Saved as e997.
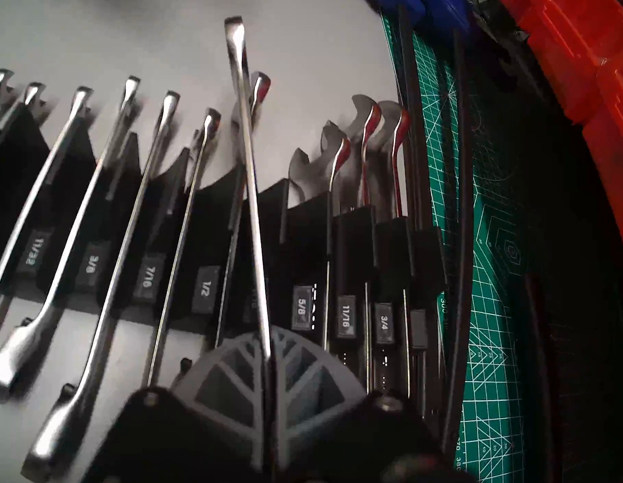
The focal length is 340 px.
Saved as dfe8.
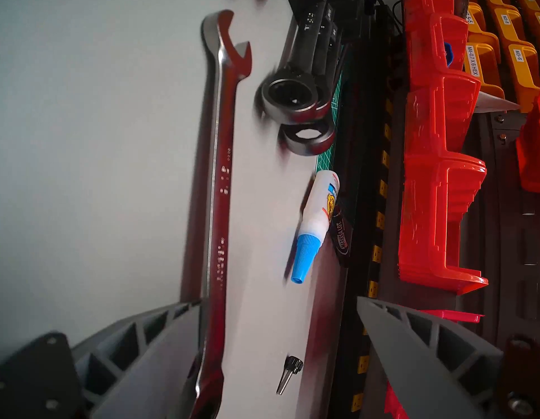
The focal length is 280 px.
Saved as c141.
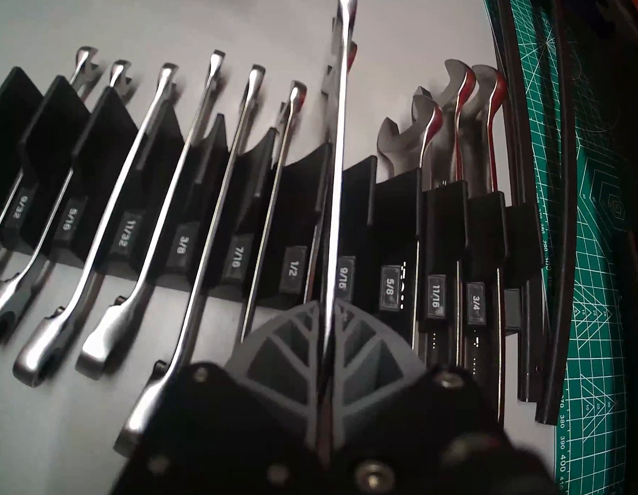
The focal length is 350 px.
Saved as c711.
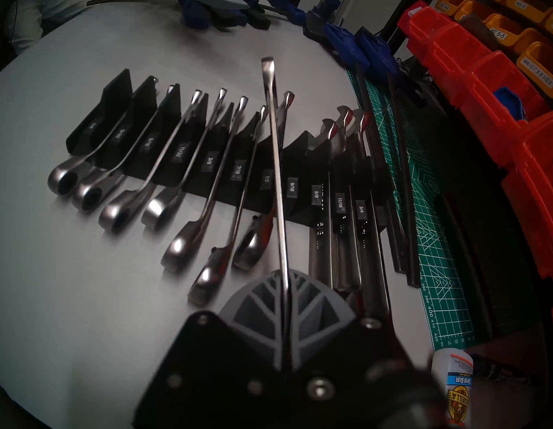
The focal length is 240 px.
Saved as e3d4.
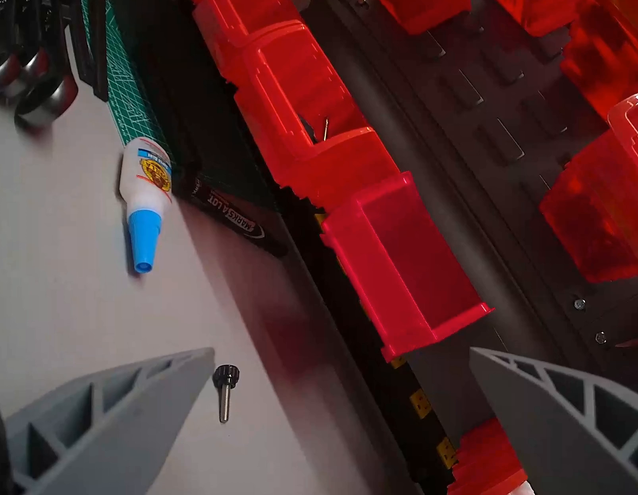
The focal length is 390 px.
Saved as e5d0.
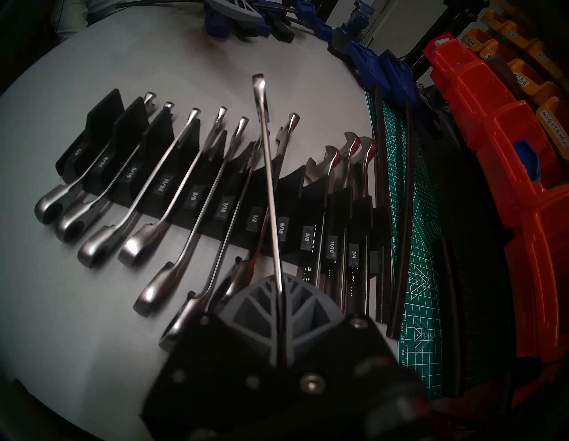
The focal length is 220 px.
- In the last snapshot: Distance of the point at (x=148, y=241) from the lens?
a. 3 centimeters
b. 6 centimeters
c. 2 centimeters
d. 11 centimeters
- d
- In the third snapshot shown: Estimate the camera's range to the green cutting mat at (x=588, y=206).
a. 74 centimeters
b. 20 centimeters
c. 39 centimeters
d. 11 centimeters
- b
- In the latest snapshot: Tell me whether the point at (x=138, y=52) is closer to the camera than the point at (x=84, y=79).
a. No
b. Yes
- a
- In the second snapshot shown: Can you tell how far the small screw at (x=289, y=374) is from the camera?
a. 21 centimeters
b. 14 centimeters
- a
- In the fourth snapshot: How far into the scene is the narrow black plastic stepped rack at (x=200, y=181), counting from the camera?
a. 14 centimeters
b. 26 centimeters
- a
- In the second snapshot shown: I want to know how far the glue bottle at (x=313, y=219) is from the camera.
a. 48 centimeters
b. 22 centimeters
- b
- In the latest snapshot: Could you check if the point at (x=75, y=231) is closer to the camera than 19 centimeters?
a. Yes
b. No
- a
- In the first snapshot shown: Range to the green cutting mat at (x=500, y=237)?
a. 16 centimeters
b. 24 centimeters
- b
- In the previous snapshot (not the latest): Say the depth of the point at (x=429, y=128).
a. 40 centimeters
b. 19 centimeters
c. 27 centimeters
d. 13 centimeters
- a
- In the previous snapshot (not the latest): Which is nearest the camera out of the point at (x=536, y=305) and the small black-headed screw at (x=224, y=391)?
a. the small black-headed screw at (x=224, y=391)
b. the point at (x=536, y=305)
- a
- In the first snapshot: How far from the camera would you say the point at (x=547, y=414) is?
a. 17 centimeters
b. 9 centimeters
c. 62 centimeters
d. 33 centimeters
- a
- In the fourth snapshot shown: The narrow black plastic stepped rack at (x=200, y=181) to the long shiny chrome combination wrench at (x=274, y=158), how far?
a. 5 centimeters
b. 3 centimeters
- a
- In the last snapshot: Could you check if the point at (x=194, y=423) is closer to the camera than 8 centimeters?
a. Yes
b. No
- a
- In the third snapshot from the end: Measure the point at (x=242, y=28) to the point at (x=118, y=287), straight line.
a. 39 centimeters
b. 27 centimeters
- a
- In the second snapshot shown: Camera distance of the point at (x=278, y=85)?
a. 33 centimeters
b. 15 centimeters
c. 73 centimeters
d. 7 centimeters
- b
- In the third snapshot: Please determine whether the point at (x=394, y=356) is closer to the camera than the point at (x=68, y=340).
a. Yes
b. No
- a
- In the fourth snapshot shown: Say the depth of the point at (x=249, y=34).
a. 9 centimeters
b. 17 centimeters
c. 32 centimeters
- c
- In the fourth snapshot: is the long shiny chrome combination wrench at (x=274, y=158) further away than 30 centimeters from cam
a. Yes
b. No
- b
